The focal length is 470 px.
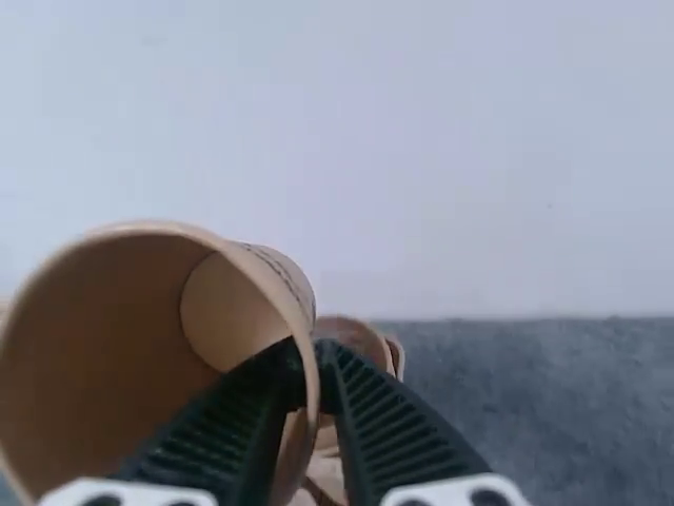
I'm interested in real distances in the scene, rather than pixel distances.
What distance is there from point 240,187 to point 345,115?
11.2 centimetres

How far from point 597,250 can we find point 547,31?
0.608 ft

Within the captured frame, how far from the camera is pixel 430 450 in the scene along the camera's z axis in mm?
87

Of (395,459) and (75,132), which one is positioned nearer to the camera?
(395,459)

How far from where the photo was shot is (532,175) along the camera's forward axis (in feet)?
1.164

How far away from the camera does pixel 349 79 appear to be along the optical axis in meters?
0.330

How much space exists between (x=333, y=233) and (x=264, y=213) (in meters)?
0.062

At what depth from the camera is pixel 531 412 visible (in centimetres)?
38.4

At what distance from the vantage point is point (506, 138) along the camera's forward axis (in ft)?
1.115

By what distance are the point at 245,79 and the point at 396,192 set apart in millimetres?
140

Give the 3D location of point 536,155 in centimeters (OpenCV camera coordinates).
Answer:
(13.7, -7.1, 34.5)

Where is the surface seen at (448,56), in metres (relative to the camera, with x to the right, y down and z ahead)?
(0.066, -0.128, 0.311)

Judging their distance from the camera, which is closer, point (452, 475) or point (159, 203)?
point (452, 475)

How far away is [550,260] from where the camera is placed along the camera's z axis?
1.326ft

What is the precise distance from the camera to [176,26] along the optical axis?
32.5 centimetres

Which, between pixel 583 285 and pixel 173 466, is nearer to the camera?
pixel 173 466

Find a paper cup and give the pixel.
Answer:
[127, 337]

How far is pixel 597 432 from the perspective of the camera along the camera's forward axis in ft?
1.196
